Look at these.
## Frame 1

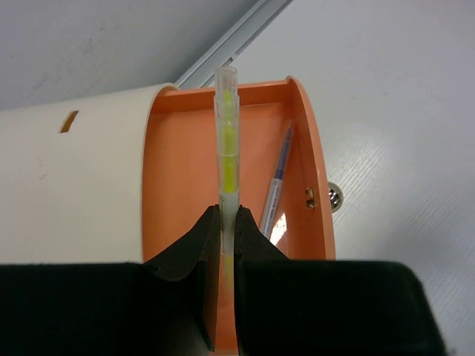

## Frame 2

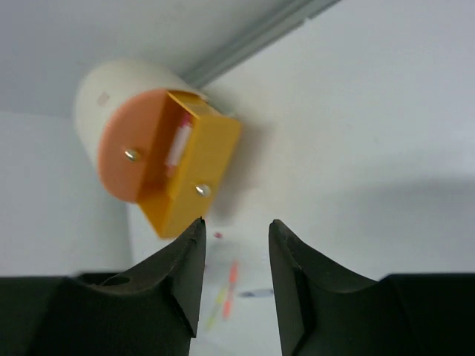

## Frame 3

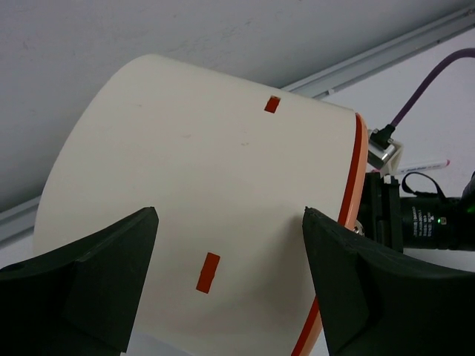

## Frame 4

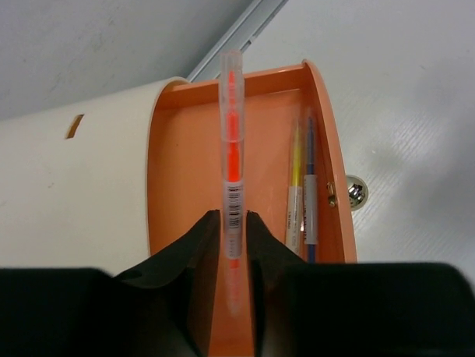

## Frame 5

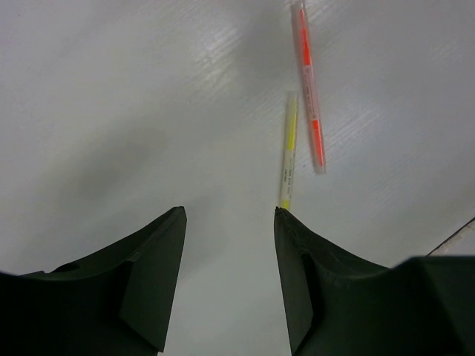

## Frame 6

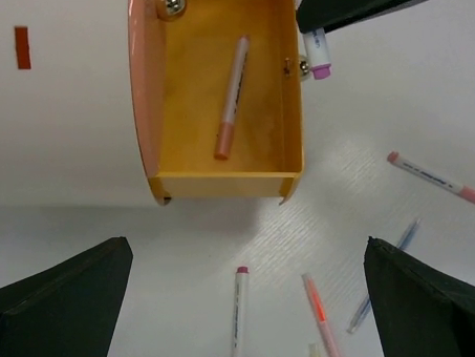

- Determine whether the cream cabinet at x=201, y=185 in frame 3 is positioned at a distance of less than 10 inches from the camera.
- yes
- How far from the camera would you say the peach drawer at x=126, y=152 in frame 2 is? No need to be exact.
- about 18 inches
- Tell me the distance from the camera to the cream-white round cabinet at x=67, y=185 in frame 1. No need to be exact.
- about 7 inches
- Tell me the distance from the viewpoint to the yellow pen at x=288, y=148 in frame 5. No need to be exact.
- about 11 inches
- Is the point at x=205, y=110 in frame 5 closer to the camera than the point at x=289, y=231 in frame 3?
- no
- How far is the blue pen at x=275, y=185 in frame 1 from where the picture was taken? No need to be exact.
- about 9 inches
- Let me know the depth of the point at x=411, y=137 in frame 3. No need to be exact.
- about 18 inches
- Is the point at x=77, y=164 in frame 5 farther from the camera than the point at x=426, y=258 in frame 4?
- no
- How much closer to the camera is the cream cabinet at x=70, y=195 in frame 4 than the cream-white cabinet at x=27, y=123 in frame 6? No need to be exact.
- 3 inches
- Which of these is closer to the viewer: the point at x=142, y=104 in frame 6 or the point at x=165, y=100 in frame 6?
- the point at x=142, y=104 in frame 6
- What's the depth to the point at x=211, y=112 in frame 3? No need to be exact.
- about 7 inches
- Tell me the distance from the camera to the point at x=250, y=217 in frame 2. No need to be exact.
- about 22 inches
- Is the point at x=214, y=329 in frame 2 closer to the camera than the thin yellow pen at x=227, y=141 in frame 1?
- no
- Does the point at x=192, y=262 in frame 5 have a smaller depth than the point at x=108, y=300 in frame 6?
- no
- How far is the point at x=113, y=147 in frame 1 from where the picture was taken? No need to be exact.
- about 7 inches
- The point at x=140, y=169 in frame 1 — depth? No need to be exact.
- about 6 inches
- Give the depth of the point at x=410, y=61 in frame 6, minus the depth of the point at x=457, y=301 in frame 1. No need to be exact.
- 7 inches
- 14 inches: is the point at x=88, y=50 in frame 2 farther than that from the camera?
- yes
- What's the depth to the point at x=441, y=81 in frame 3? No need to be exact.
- about 20 inches
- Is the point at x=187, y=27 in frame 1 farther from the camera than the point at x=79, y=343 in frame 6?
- yes
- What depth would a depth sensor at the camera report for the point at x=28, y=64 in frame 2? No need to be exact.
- about 25 inches
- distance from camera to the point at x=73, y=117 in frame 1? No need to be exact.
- about 8 inches
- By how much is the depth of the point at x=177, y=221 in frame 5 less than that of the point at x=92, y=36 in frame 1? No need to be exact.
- 8 inches
